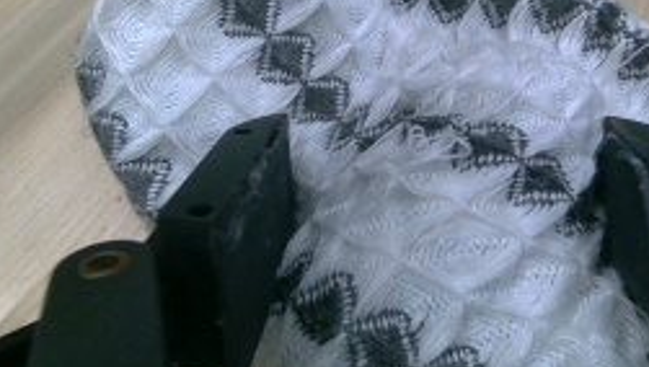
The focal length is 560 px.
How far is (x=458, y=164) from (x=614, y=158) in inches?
0.99

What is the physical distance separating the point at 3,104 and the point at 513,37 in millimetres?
113

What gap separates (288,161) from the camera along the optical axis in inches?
3.71

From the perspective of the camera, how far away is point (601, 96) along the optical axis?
0.096m

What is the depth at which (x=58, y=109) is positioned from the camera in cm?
13.2

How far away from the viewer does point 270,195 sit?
0.277 ft

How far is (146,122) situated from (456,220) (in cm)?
5.7

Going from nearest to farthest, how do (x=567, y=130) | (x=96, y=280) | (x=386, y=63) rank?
(x=96, y=280)
(x=567, y=130)
(x=386, y=63)

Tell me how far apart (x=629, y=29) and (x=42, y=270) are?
12.4cm

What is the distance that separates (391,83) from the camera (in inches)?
4.18

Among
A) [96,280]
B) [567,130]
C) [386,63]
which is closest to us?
[96,280]

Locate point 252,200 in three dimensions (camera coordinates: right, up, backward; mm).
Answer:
(-9, -2, -78)

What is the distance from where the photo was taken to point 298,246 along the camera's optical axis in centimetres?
9.0

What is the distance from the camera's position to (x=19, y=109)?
13.3 cm

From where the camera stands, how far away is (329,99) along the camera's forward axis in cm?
10.5

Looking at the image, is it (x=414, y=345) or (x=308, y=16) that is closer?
(x=414, y=345)

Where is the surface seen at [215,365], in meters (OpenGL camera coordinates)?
(-0.013, -0.023, -0.075)

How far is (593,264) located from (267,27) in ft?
0.231

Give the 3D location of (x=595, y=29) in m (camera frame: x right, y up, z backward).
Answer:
(0.054, 0.030, -0.103)

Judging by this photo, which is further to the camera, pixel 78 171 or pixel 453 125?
pixel 78 171

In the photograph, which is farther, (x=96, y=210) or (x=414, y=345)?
(x=96, y=210)

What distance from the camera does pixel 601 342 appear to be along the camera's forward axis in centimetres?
7.5
